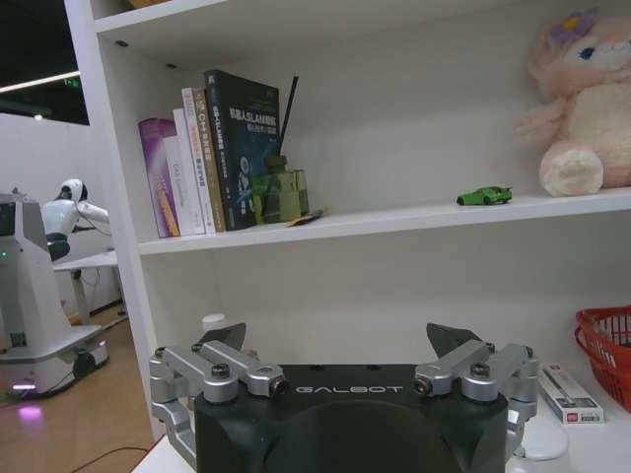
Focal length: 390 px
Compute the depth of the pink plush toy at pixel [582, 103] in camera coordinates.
roughly 58 cm

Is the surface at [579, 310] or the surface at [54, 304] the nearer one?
the surface at [579, 310]

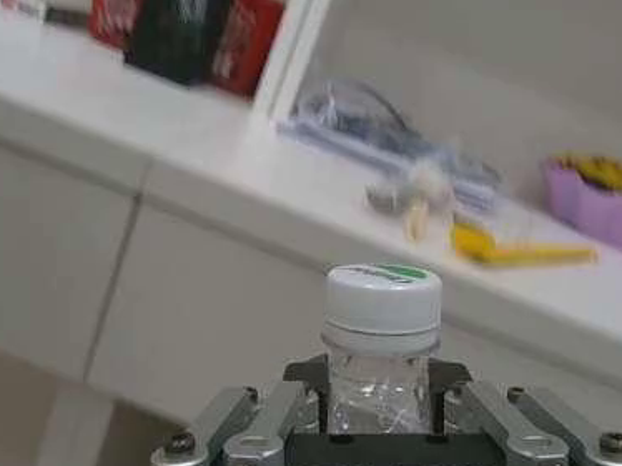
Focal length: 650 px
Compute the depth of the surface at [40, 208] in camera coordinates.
roughly 38 cm

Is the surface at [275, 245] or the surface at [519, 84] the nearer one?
the surface at [275, 245]

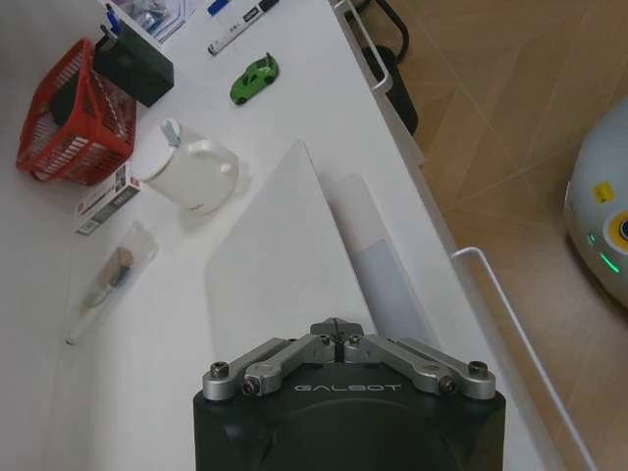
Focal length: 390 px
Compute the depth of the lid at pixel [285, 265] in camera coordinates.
roughly 35 cm

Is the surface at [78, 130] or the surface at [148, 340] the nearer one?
the surface at [148, 340]

